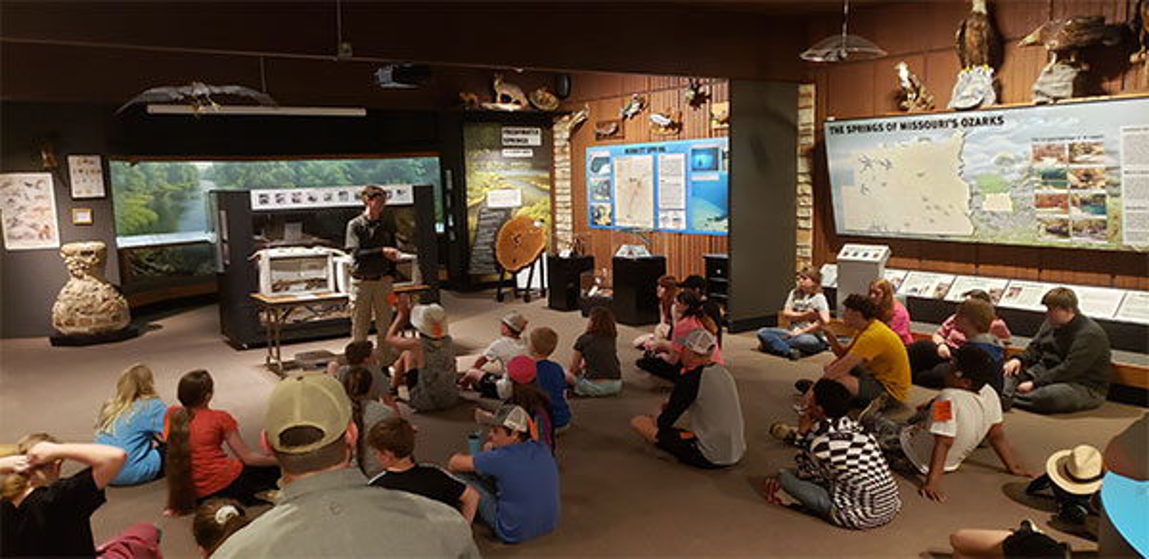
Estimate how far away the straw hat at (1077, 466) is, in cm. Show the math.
Edge pixels: (1044, 470), (1103, 470)
True span ≈ 29.9 cm
Span in pixels = 1103 - 1044 = 59 px
Focal length ≈ 770 px
Depth = focal length × true span / span in pixels = 770 × 29.9 / 59 = 390.2 cm
